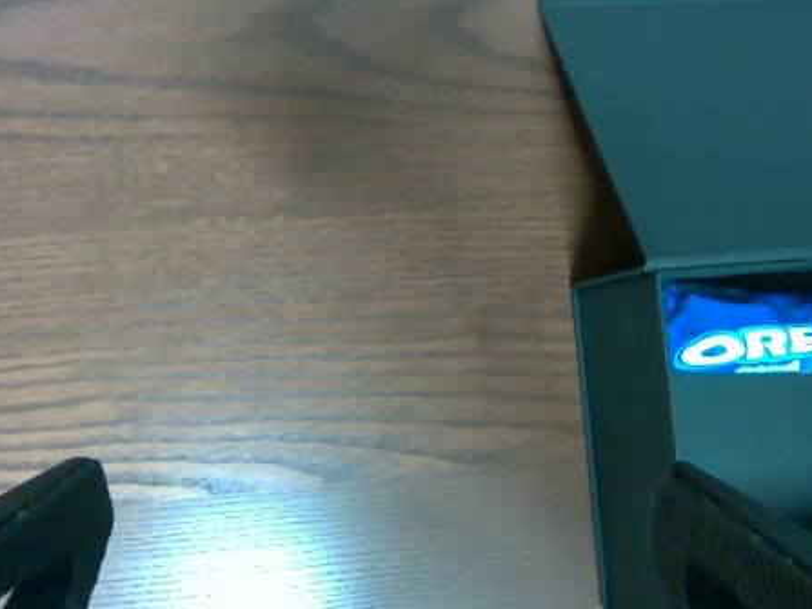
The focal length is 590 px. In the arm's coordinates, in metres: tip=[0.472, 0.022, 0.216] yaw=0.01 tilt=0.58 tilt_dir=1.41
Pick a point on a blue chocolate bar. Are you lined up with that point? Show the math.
Blue chocolate bar: at (736, 329)
Going straight down, the gripper lands at: (326, 394)
Gap right in the picture ≈ 0.203 m
Gap up in the picture ≈ 0.034 m
Picture right, in the arm's axes = (cos(yaw), sin(yaw)) = (cos(0.01), sin(0.01)) = (1.000, 0.010)
Picture up, in the arm's axes = (-sin(yaw), cos(yaw)) = (-0.010, 1.000)
Move = gap right × picture right + gap up × picture up = 0.203 × (1.000, 0.010) + 0.034 × (-0.010, 1.000) = (0.203, 0.036) m
Goal = tip + move = (0.472, 0.022) + (0.203, 0.036) = (0.675, 0.058) m
Length of the move = √(0.203² + 0.036²) = 0.206 m
Lined up (within 0.02 m)? 0.206 ≥ 0.02, so no
